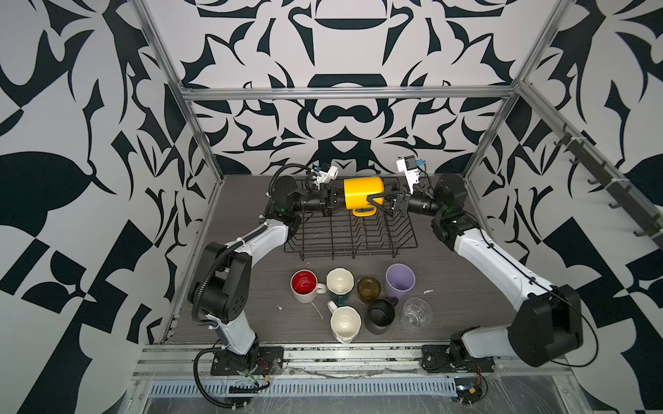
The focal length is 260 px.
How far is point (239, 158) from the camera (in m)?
1.205
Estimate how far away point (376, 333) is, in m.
0.801
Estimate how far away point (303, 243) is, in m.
0.979
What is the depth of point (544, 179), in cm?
83.7
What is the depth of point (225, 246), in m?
0.515
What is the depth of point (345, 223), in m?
1.051
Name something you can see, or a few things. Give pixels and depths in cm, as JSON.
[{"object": "cream faceted cup teal base", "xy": [340, 283], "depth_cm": 87.8}, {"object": "clear glass cup", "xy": [417, 314], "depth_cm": 83.2}, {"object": "lilac plastic cup", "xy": [400, 277], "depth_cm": 81.4}, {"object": "amber glass cup", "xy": [369, 289], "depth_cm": 87.6}, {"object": "cream ceramic mug", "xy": [345, 321], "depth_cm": 81.1}, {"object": "black mug", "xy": [378, 318], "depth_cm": 82.9}]
